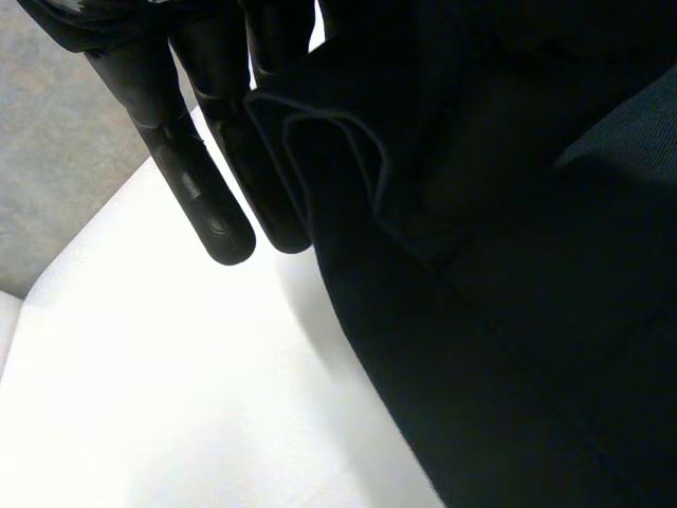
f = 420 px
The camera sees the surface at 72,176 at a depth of 545 millimetres.
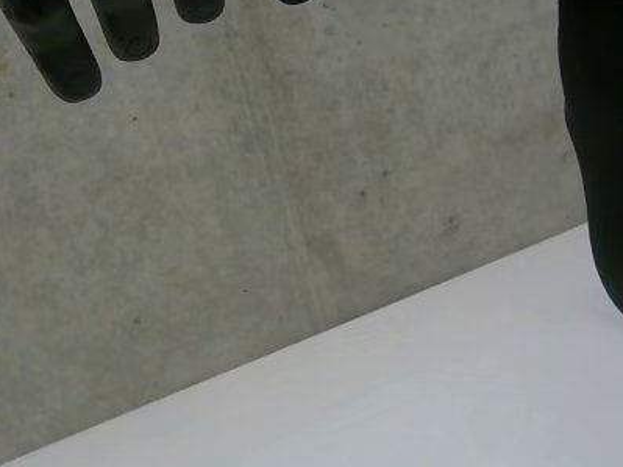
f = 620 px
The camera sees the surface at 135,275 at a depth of 698 millimetres.
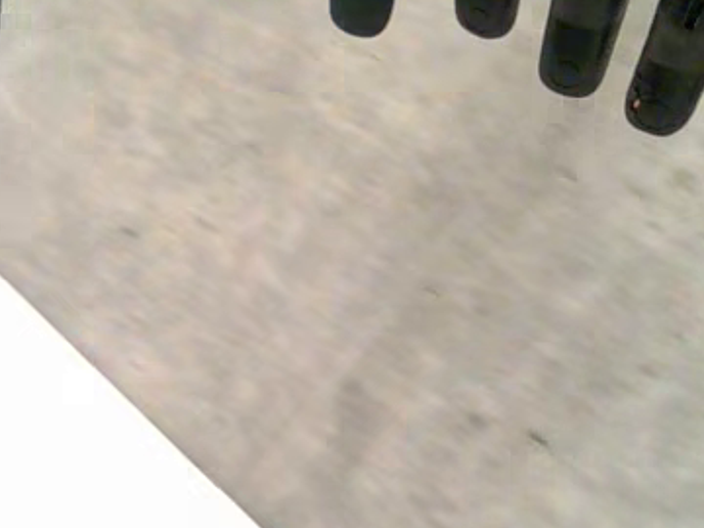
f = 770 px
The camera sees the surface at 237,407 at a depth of 554 millimetres.
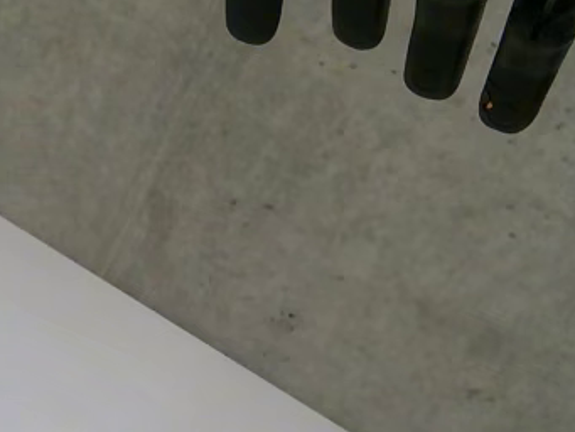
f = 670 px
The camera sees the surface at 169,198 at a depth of 726 millimetres.
